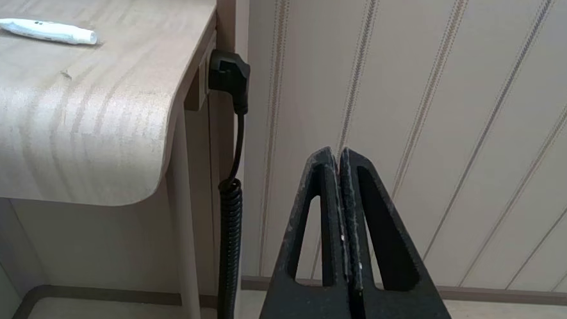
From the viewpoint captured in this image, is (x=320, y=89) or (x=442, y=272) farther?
(x=442, y=272)

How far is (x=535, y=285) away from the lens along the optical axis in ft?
2.97

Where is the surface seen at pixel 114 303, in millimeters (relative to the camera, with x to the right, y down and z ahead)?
(-374, 320, 916)

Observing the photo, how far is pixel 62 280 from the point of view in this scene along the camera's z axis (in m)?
0.91

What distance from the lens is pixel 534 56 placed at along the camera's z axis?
0.56 metres

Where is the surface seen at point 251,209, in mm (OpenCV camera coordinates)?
(-60, 94, 787)

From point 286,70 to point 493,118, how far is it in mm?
331

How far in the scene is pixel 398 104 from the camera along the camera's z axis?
62.6 centimetres

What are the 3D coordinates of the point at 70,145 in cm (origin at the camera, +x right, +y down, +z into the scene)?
(-12.6, -0.8, 24.9)

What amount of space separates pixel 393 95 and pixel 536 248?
0.50m

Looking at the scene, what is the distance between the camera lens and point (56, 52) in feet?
0.99

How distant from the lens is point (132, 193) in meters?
0.26

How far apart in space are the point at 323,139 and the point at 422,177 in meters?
0.20

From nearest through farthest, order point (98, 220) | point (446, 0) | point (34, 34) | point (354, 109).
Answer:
point (34, 34), point (446, 0), point (354, 109), point (98, 220)

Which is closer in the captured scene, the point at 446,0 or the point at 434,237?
the point at 446,0

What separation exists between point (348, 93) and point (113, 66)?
0.39 meters

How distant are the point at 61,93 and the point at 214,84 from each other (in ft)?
0.45

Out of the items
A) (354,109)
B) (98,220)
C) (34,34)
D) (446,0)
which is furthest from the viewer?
(98,220)

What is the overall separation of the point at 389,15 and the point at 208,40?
28.5cm

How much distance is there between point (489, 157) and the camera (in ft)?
2.23

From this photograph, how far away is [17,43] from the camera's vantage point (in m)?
0.31

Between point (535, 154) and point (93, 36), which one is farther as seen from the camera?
point (535, 154)

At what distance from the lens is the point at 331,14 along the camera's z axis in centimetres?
54.6
